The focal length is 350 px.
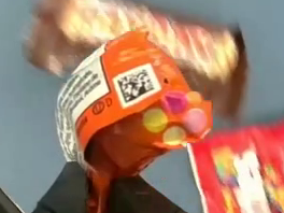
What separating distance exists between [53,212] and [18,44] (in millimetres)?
118

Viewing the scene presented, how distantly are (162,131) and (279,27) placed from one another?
0.110 metres

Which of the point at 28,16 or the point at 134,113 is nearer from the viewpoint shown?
the point at 134,113

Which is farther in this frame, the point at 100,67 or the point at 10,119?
the point at 10,119

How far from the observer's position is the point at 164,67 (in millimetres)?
84

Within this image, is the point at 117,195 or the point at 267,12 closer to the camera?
the point at 117,195

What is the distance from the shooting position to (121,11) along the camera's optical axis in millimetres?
144

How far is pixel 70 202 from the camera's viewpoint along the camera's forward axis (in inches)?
2.88

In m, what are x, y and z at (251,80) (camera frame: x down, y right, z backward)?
(-0.012, 0.048, -0.173)

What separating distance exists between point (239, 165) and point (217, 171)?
1.0 cm

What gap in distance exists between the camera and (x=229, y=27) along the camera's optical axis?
0.544 ft

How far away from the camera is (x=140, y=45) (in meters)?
0.089

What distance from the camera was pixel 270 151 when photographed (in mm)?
175

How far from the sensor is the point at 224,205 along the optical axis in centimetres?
18.3

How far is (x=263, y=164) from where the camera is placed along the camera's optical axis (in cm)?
17.6

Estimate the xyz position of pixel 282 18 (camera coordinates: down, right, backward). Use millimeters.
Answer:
(-37, 58, -165)

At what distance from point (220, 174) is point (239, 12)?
0.076 metres

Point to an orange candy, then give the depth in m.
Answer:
(132,104), 0.079 m
